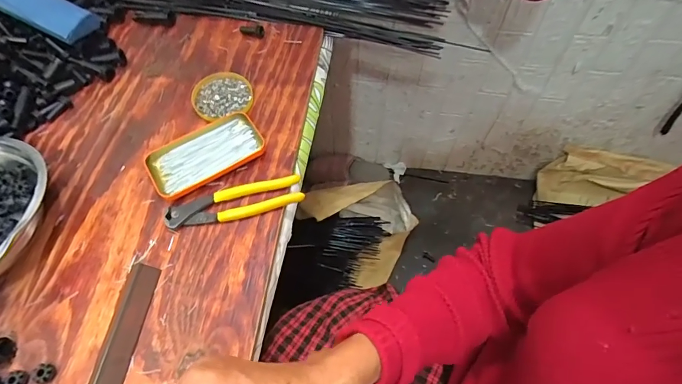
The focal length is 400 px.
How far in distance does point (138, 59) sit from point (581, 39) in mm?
909

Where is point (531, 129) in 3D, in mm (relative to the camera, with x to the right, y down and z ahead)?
(569, -186, 1205)

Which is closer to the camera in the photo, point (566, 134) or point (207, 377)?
point (207, 377)

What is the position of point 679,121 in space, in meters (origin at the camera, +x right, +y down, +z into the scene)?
(0.910, -0.190, 1.086)

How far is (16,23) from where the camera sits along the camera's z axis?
600 mm

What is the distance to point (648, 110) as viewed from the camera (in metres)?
1.10

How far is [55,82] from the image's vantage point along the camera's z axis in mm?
583

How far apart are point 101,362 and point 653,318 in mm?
457

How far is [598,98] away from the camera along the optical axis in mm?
1082

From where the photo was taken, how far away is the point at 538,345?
10.68 inches

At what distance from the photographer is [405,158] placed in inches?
55.08

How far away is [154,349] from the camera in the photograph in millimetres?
423

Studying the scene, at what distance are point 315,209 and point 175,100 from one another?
20.87 inches

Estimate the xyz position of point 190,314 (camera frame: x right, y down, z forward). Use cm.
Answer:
(-16.4, 13.4, 44.1)

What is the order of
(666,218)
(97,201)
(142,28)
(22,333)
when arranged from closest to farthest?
(666,218), (22,333), (97,201), (142,28)

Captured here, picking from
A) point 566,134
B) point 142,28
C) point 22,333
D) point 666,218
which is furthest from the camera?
point 566,134

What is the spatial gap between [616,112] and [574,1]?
0.44 metres

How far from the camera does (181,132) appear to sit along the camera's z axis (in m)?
0.57

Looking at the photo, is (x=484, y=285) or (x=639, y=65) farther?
(x=639, y=65)

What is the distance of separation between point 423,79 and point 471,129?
253 mm

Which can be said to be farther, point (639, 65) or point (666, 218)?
point (639, 65)

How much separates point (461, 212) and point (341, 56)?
0.70 metres

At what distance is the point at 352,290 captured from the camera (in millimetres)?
595
